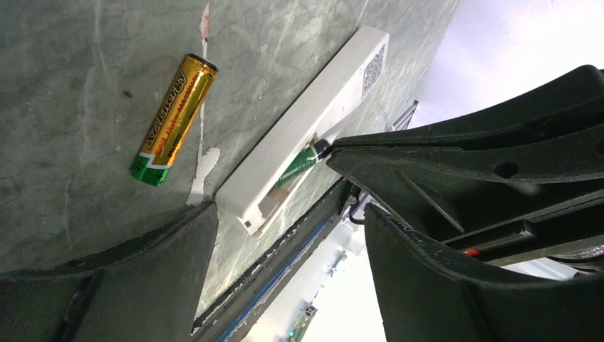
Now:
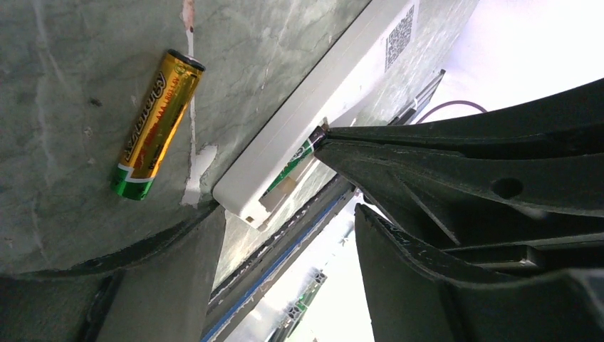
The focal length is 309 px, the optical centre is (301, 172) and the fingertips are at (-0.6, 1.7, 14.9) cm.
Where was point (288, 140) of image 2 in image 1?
[286, 149]
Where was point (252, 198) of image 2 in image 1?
[254, 200]
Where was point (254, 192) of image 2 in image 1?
[254, 193]
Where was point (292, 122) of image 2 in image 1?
[289, 134]
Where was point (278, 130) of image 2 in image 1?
[277, 139]
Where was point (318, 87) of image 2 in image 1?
[311, 104]
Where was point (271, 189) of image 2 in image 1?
[266, 195]
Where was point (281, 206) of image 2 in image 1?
[275, 214]
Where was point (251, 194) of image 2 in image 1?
[251, 195]
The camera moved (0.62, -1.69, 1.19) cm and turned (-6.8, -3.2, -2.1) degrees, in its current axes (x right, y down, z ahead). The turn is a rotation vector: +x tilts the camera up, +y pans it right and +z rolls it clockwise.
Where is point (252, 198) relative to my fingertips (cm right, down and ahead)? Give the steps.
Same point in image 1: (254, 200)
Lens distortion: small
Without the rotation = (254, 200) rotated by (6.8, 3.2, 2.1) degrees = (271, 162)
Parallax in y = 162 - 198 = -36 px
Pixels from centre = 162 - 172 = -10 px
Depth = (focal length * move down - pixels from centre * move ahead) / parallax = (309 * (-1.69) - (-10) * 1.19) / (-36) = (-522.21 - (-11.9)) / (-36) = -510.31 / (-36) = 14.2 cm
Right of the camera = (x - centre x) * depth / focal length = (252 - 301) * 14.2 / 309 = -2.3 cm
Down from the camera = (y - centre y) * depth / focal length = (198 - 172) * 14.2 / 309 = 1.2 cm
From the fingertips = (right, down, depth) - fingertips = (-2.3, 1.2, 14.2) - (-0.6, 1.7, 14.9) = (-1.7, -0.5, -0.7) cm
Is that point where the fingertips would close? yes
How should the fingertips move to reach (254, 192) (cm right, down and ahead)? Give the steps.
Same point in image 1: (254, 193)
Lens distortion: small
Without the rotation = (254, 193) rotated by (6.8, 3.2, 2.1) degrees = (272, 155)
Parallax in y = 155 - 192 = -37 px
Pixels from centre = 155 - 172 = -17 px
Depth = (focal length * move down - pixels from centre * move ahead) / parallax = (309 * (-1.69) - (-17) * 1.19) / (-37) = (-522.21 - (-20.23)) / (-37) = -501.98 / (-37) = 13.6 cm
Right of the camera = (x - centre x) * depth / focal length = (254 - 301) * 13.6 / 309 = -2.1 cm
Down from the camera = (y - centre y) * depth / focal length = (192 - 172) * 13.6 / 309 = 0.9 cm
From the fingertips = (right, down, depth) - fingertips = (-2.1, 0.9, 13.6) - (-0.6, 1.7, 14.9) = (-1.5, -0.8, -1.3) cm
Is that point where the fingertips would close? maybe
